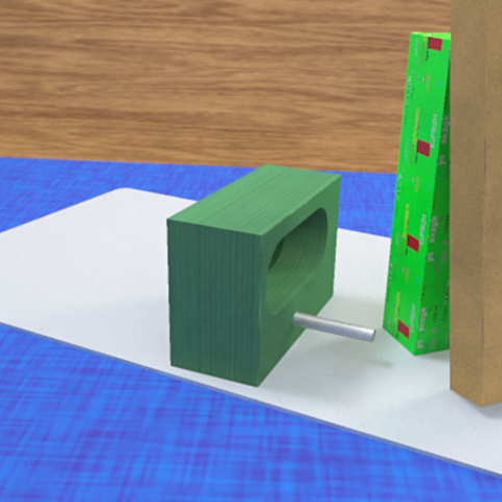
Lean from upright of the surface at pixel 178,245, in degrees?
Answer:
0°.
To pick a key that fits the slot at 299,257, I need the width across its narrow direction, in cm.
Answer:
4.2 centimetres.
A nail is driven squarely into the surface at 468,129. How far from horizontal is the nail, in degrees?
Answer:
0°.
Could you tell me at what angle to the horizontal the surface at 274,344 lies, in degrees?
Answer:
90°.
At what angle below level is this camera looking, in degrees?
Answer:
22°.
